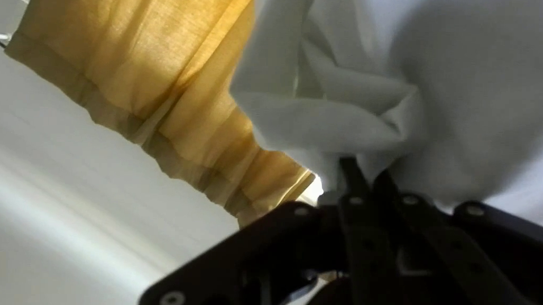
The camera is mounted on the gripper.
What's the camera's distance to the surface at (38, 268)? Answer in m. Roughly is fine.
approximately 1.18 meters
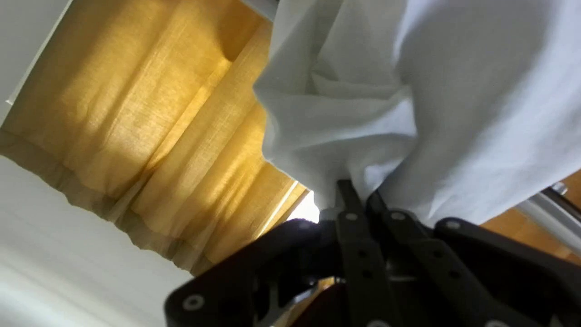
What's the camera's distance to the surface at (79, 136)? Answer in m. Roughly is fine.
approximately 1.03 meters
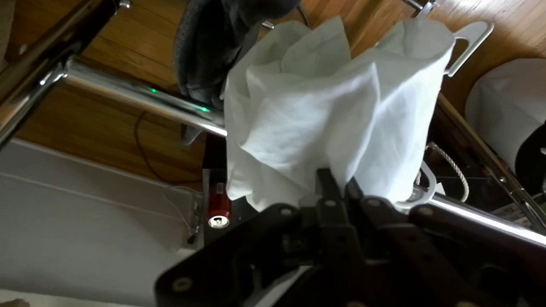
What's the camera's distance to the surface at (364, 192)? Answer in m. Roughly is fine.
approximately 0.16 meters
